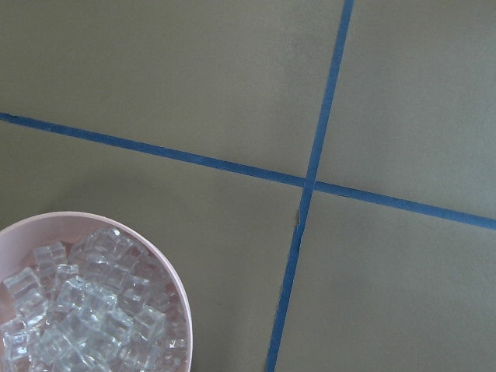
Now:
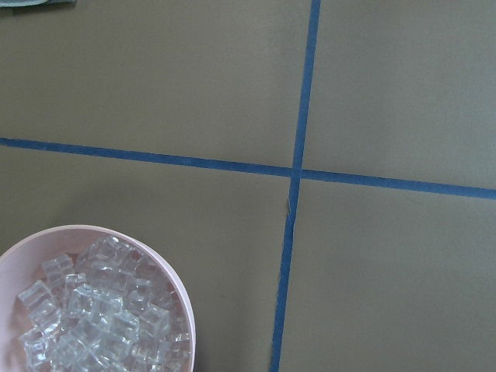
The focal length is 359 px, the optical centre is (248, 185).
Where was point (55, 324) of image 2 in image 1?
[40, 316]
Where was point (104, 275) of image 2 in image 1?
[99, 268]
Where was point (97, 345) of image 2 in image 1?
[84, 344]
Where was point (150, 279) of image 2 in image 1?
[148, 278]
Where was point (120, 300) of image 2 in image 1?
[114, 297]
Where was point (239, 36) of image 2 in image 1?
[265, 39]
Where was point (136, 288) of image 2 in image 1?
[133, 286]
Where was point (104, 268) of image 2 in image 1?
[100, 261]
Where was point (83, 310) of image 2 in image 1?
[73, 304]
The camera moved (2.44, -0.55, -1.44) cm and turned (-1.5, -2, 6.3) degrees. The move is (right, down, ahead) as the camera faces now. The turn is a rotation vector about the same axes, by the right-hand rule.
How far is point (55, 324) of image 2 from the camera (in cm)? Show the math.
Match in image 1: (40, 316)
Lens distortion: small
Without the rotation = (40, 316) rotated by (1.5, 2, -6.3) degrees = (73, 324)
Shift in x = 73 - 55 = 18 px
Pixels from centre = 73 - 248 = -175 px
Depth = (focal length * move right - pixels from centre * move ahead) / shift = (359 * 2.44 - (-175) * (-1.44)) / 18 = (875.96 - 252) / 18 = 623.96 / 18 = 34.7 cm
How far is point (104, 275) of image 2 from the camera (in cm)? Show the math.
Match in image 1: (99, 268)
Lens distortion: small
Without the rotation = (99, 268) rotated by (1.5, 2, -6.3) degrees = (124, 272)
Shift in x = 124 - 104 = 20 px
Pixels from centre = 124 - 248 = -124 px
Depth = (focal length * move right - pixels from centre * move ahead) / shift = (359 * 2.44 - (-124) * (-1.44)) / 20 = (875.96 - 178.56) / 20 = 697.4 / 20 = 34.9 cm
